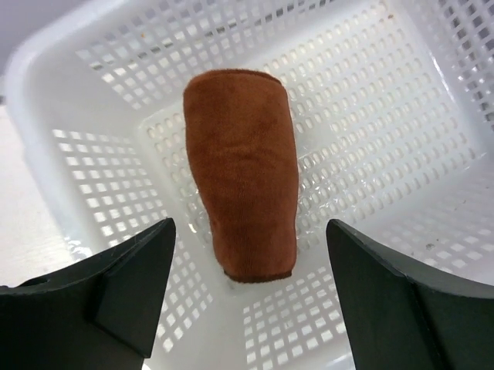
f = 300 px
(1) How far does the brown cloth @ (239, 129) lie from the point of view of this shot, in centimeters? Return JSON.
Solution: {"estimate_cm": 20.5}
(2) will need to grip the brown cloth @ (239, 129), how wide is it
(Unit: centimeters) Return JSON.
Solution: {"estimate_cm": 7.3}
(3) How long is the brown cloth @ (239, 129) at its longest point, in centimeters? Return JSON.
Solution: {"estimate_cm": 14.6}
